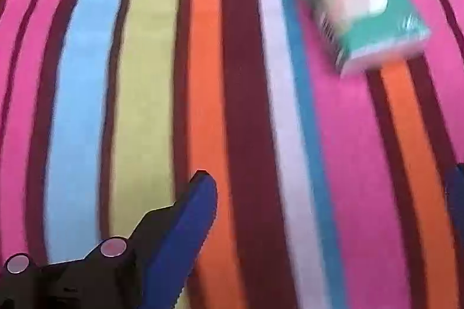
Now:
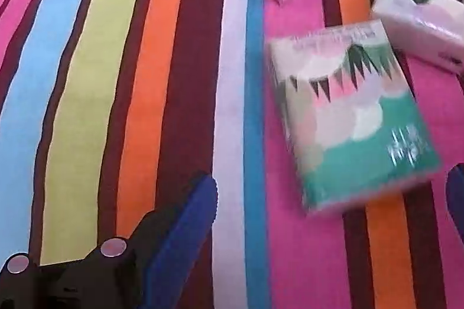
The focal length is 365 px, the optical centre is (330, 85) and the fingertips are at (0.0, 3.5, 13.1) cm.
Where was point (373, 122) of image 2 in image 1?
[382, 5]
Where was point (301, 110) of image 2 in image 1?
out of view
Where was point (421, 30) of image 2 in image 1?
out of view
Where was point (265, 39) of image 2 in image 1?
out of view
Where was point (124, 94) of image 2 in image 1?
[185, 7]
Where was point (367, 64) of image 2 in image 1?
out of view
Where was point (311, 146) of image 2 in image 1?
[341, 21]
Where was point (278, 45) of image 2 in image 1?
out of view
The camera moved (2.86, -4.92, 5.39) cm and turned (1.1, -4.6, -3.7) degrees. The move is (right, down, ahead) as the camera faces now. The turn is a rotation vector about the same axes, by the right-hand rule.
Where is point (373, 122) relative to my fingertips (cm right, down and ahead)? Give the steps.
Same point in image 1: (382, 5)
Lens distortion: small
With the camera's turn undone = (382, 5) rotated by (-1.1, 4.6, 3.7) degrees = (417, 16)
Parallax in y = 16 - 122 = -106 px
Pixels from centre = 16 - 85 = -69 px
Depth = (focal length · move down - pixels from centre · move ahead) / parallax = (365 · (-4.92) - (-69) · 5.39) / (-106) = (-1795.8 - (-371.91)) / (-106) = -1423.89 / (-106) = 13.4 cm
Right of the camera = (x - centre x) · depth / focal length = (373 - 330) · 13.4 / 365 = 1.6 cm
Down from the camera = (y - centre y) · depth / focal length = (122 - 85) · 13.4 / 365 = 1.4 cm
Offset = (right, down, depth) - fingertips = (1.6, 1.4, 13.4) - (0.0, 3.5, 13.1) = (1.6, -2.1, 0.3) cm
Would closing now pinch that exact spot? no
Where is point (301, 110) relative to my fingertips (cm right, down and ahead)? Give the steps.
Same point in image 1: out of view, so can't triangulate
Depth by eye ≈ 12.9 cm
Right of the camera = (x - centre x) · depth / focal length = (301 - 330) · 12.9 / 365 = -1.0 cm
Down from the camera = (y - centre y) · depth / focal length = (110 - 85) · 12.9 / 365 = 0.9 cm
Offset = (right, down, depth) - fingertips = (-1.0, 0.9, 12.9) - (0.0, 3.5, 13.1) = (-1.0, -2.6, -0.2) cm
Would closing now pinch that exact spot? no
